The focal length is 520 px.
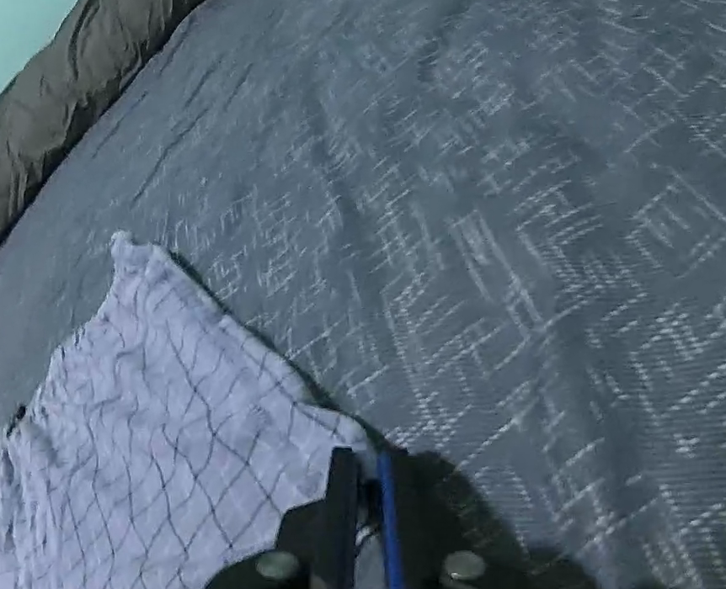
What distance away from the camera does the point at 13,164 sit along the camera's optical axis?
0.664 meters

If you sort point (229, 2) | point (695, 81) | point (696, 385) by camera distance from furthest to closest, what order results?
1. point (229, 2)
2. point (695, 81)
3. point (696, 385)

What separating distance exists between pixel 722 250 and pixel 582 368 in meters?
0.039

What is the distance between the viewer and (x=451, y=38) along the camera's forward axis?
188mm

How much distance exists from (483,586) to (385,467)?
0.039 meters

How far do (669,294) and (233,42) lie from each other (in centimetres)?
42.4

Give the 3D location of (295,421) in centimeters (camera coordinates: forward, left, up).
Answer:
(13.4, 1.8, -3.3)

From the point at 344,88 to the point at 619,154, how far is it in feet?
0.456

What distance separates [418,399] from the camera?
11.9 cm

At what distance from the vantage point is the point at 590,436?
0.087m

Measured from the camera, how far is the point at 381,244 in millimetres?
153

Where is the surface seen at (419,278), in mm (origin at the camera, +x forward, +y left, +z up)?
(136, -15, 4)

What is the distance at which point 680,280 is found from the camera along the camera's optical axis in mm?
90

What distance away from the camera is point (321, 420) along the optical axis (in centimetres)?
12.9

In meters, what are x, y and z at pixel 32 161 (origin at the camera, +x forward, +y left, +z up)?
(0.665, 0.509, 0.214)

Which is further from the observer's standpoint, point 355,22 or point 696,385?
point 355,22

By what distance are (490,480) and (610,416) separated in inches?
1.06

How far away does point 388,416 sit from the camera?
12.1 cm

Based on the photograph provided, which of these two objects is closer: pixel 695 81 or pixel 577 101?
pixel 695 81

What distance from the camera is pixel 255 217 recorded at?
20.8cm

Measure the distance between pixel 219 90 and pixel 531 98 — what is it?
0.890ft

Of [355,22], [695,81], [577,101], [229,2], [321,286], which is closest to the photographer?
[695,81]
